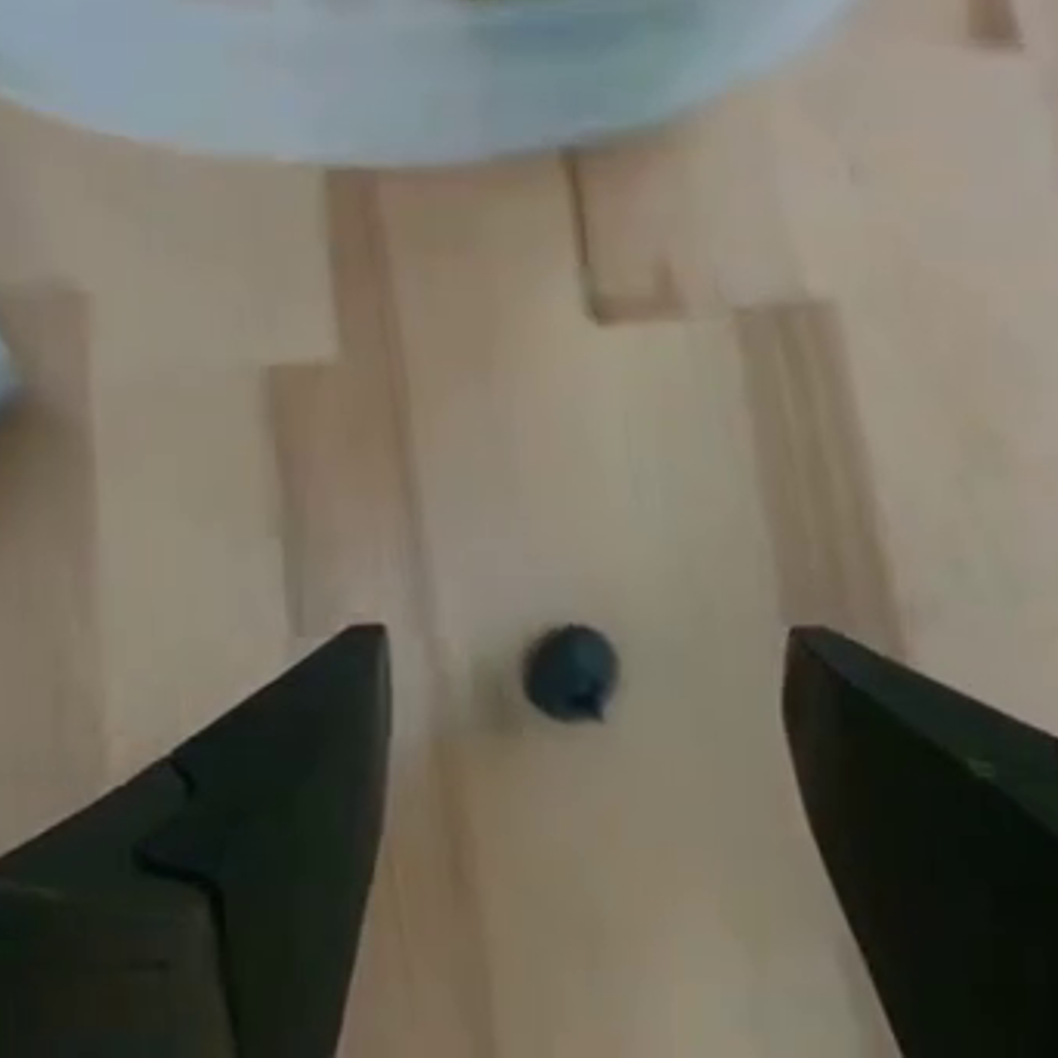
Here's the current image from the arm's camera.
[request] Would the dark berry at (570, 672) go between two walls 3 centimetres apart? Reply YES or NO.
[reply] YES.
